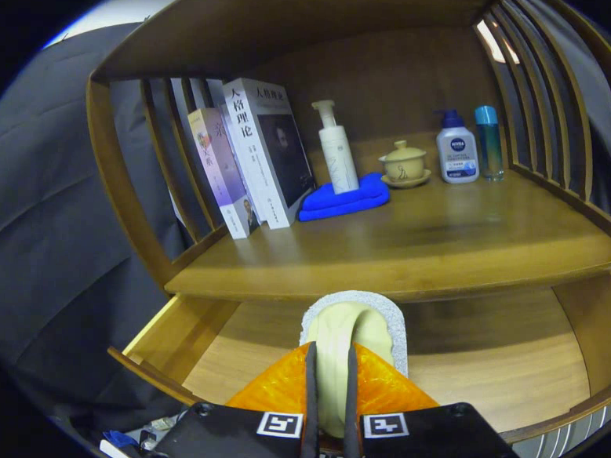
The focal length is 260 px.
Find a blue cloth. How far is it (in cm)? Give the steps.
Position in the image: (326, 205)
Edge pixels: (301, 207), (387, 187)
Apparent size = sqrt((387 - 301)^2 + (207 - 187)^2) = 88 px
Actual size ≈ 12.8 cm
Distance = focal length * actual size / apparent size = 260 * 12.8 / 88 = 37.8 cm
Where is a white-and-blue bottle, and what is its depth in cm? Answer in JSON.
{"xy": [455, 140], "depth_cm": 33.7}
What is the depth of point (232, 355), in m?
0.298
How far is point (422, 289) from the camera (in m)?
0.182
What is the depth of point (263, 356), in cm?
28.8
